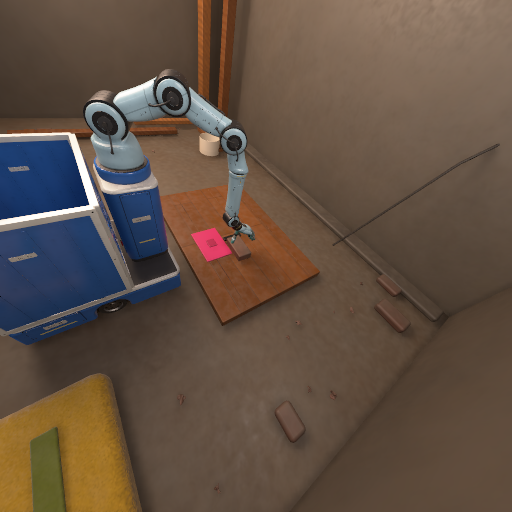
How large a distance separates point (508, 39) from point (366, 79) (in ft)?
2.310

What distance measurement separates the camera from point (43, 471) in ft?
2.111

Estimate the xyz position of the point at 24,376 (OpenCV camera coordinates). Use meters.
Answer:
(-0.980, 0.510, 0.893)

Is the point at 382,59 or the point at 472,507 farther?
the point at 382,59

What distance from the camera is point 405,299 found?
1.600m

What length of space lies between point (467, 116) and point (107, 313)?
7.419 feet

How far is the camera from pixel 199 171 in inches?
86.18

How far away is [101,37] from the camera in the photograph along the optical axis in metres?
2.095

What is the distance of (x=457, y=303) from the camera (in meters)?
1.503

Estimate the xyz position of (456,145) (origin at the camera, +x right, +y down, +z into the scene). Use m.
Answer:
(1.197, -0.660, 1.259)

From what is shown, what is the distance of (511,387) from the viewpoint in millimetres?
594

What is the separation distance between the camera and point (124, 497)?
2.163ft

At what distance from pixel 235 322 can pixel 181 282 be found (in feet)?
1.390

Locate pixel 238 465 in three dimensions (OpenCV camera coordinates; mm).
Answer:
(-70, 841, 846)

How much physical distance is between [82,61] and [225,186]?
6.467ft

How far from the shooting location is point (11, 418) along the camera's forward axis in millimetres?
716

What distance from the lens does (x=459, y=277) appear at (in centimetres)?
144.7

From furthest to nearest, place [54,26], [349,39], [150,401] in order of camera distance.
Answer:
[54,26], [349,39], [150,401]

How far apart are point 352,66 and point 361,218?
1147 mm

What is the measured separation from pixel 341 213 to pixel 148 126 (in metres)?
2.545

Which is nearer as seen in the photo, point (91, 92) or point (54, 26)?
point (54, 26)

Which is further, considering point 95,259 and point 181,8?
point 181,8

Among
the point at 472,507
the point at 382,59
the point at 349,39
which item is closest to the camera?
the point at 472,507
